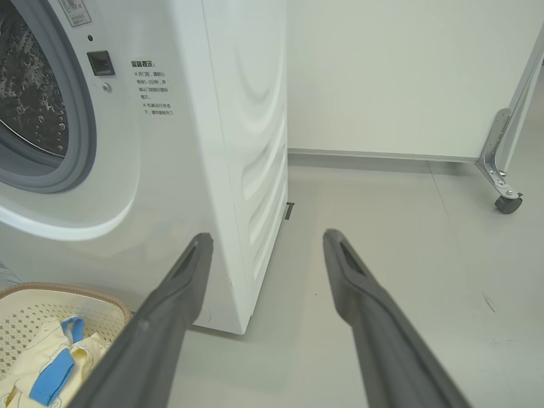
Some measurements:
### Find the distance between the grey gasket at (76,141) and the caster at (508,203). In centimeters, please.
97

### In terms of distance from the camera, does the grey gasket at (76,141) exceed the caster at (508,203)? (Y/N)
N.

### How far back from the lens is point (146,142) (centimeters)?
28

